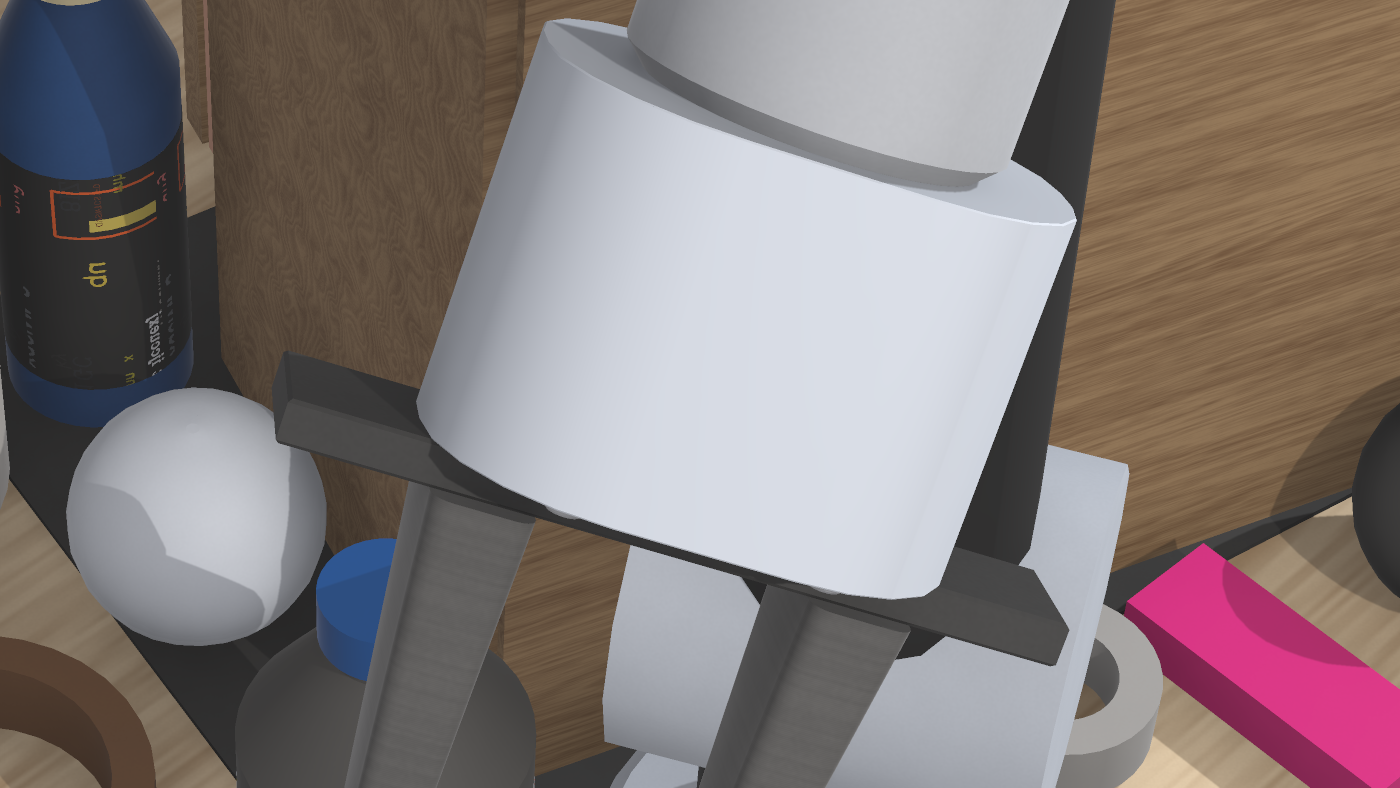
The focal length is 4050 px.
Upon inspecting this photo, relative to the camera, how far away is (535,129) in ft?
1.605

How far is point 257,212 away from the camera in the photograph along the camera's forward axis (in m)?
1.053

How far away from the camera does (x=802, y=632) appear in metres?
0.510

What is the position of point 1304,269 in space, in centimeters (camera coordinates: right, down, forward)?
(15.5, -3.2, 104.0)

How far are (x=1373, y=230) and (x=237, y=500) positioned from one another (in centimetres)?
29.8

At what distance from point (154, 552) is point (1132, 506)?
260 mm

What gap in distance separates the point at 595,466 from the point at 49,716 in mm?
568

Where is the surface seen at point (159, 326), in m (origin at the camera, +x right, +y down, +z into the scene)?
(-0.146, -0.018, 1.095)

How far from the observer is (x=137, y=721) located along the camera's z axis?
1.013m

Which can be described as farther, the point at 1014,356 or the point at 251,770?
the point at 251,770

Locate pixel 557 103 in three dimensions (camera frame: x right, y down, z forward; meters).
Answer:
(-0.017, -0.035, 0.486)

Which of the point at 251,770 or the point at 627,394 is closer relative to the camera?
the point at 627,394

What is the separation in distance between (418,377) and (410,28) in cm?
10.5

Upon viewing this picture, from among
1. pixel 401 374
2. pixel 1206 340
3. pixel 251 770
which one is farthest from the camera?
pixel 1206 340

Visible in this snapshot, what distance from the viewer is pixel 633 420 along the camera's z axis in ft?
1.591

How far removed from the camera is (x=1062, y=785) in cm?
103.6

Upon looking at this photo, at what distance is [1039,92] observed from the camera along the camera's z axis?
0.726 m

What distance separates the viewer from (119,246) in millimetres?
1064

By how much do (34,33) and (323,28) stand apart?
10.7cm

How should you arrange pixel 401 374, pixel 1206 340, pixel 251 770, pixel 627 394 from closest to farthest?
pixel 627 394 → pixel 251 770 → pixel 401 374 → pixel 1206 340

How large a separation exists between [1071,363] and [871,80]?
1.801 feet

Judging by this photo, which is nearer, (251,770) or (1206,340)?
(251,770)

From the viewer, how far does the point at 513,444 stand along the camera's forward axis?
0.489 metres
